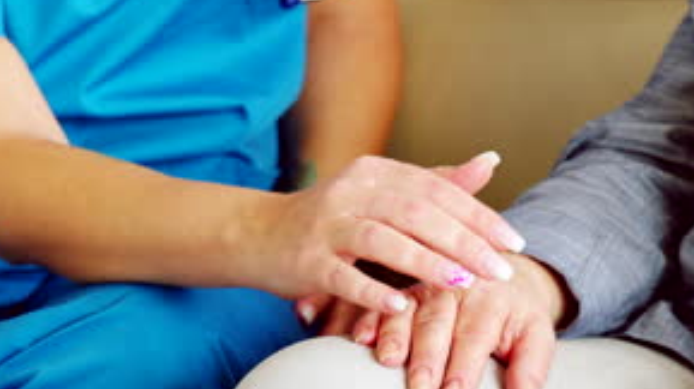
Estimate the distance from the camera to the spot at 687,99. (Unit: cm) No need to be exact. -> 124 centimeters.
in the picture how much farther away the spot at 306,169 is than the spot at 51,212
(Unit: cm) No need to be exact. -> 31 centimeters.
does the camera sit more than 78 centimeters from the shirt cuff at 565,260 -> Yep.
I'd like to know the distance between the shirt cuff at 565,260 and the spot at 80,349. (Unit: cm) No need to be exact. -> 29 centimeters.
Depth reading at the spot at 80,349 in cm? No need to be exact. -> 113 centimeters.
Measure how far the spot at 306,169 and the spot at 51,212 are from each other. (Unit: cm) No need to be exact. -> 33 centimeters.
